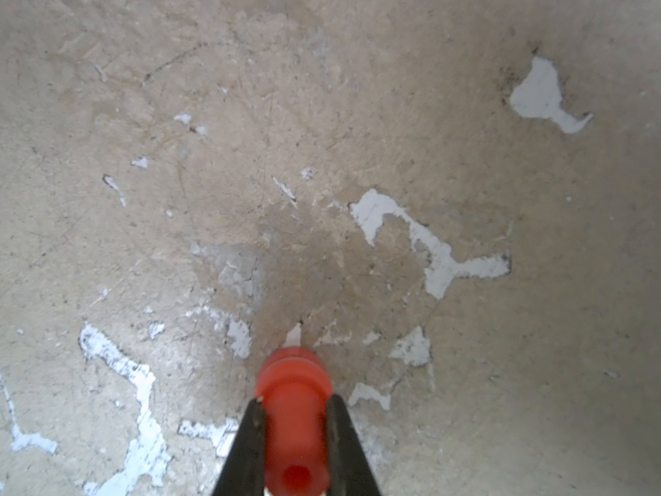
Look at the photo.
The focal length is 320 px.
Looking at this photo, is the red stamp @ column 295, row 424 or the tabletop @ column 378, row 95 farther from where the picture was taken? The tabletop.
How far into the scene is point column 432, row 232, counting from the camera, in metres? Around 0.123 metres.
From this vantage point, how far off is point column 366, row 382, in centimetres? Around 12.3 centimetres.
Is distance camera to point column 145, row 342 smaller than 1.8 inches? Nope.
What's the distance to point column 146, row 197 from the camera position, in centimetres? Around 10.3 centimetres.
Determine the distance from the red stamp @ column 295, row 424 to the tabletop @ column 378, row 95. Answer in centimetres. Around 10.1 centimetres.
